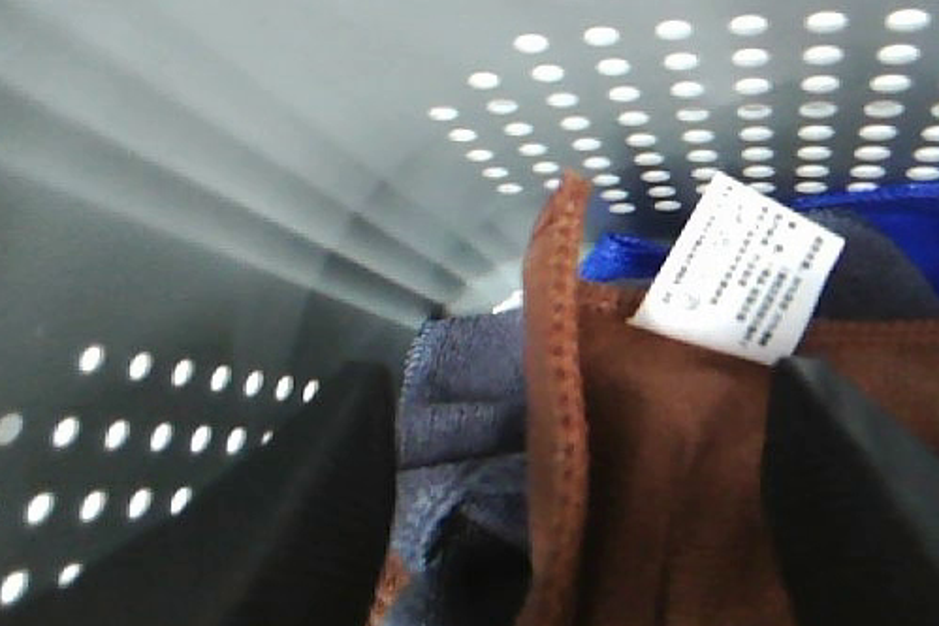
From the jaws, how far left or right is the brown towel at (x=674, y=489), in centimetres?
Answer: Maybe 1.5 centimetres to the right.
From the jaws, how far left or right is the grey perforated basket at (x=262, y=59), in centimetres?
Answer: Maybe 4.3 centimetres to the left.
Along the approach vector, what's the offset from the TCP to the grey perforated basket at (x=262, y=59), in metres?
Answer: I'd say 0.027 metres.
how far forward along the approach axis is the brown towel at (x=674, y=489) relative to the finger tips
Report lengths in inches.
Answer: About 0.6 inches, forward only.
